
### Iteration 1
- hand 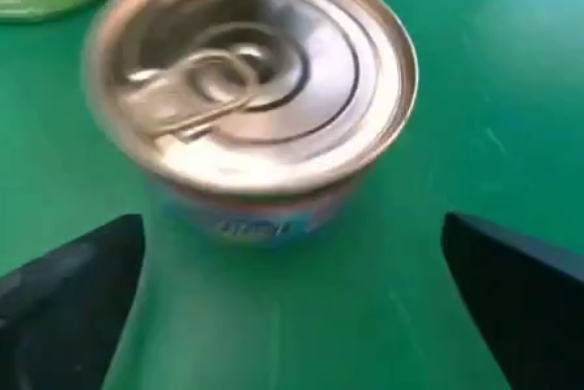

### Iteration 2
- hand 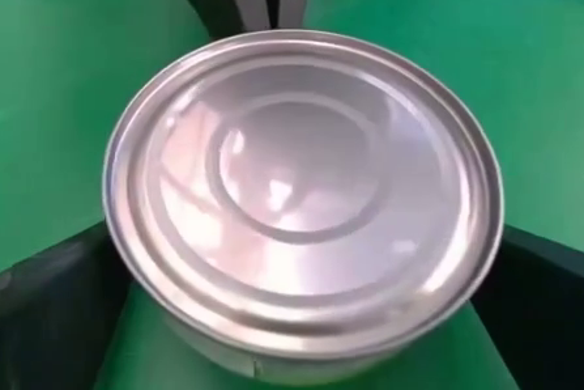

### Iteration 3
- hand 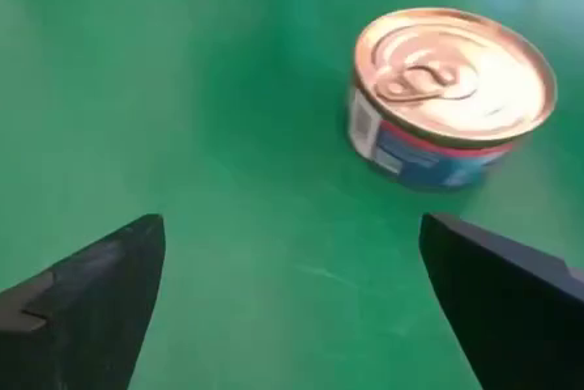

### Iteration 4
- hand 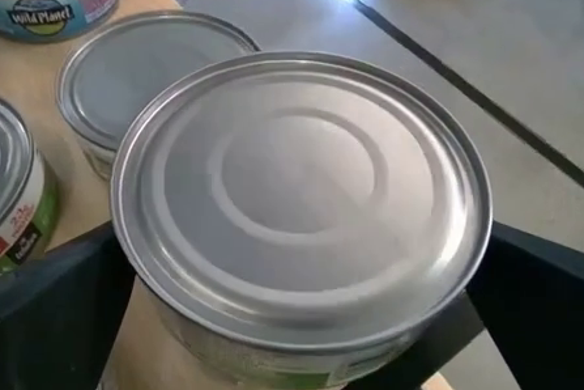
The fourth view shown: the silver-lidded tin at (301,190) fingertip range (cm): 1.7
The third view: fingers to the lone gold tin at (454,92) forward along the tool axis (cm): 8.5
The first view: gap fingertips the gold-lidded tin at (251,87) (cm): 3.9
